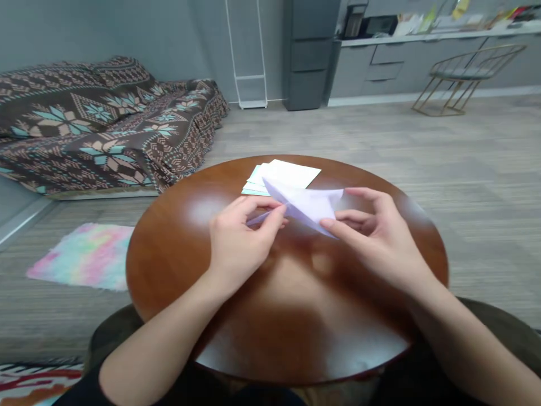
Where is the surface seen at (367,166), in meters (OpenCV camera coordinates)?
(1.029, -0.521, 1.912)

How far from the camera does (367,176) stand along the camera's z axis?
472mm

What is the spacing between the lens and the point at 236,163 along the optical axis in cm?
53.9

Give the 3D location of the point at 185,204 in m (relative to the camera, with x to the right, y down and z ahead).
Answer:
(-0.200, 0.005, 0.412)

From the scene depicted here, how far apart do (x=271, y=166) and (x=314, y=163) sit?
0.129m

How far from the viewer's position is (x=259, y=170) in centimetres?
50.3

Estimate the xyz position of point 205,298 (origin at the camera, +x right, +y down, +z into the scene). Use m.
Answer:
(-0.064, 0.126, 0.174)

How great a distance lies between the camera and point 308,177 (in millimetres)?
469

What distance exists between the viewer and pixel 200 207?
1.319 ft

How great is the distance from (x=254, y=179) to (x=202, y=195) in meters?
0.142

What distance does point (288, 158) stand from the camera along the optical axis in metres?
0.556

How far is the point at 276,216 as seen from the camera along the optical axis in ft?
0.674

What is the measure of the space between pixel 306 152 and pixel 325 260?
1793 mm

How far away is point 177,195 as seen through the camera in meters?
0.444

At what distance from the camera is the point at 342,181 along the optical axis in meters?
0.457
